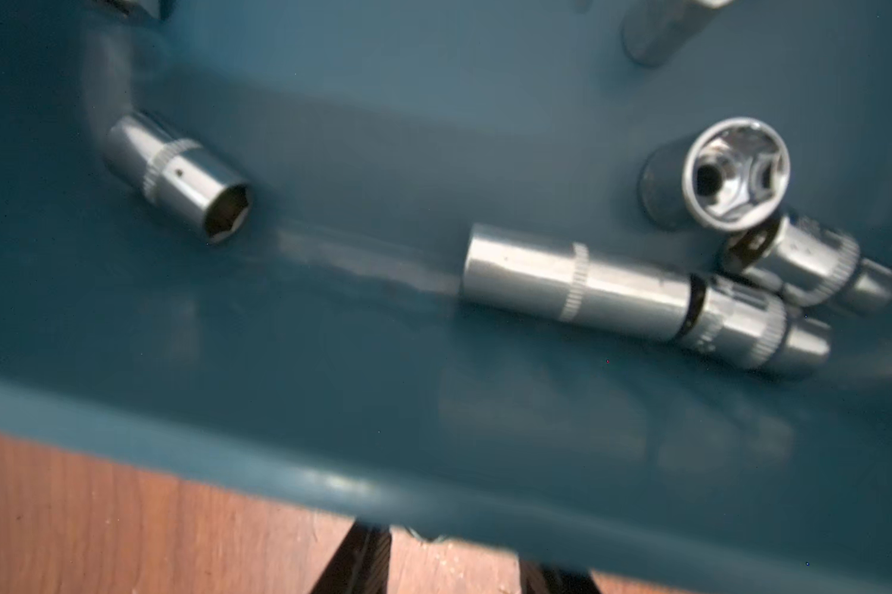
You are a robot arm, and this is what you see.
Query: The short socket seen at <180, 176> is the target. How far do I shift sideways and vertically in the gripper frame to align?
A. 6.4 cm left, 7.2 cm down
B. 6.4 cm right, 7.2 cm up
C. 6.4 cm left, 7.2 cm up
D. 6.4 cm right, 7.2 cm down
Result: C
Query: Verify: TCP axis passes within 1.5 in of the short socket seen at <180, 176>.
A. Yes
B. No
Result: B
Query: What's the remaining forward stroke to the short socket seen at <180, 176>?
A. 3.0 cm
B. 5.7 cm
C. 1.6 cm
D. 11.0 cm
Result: A
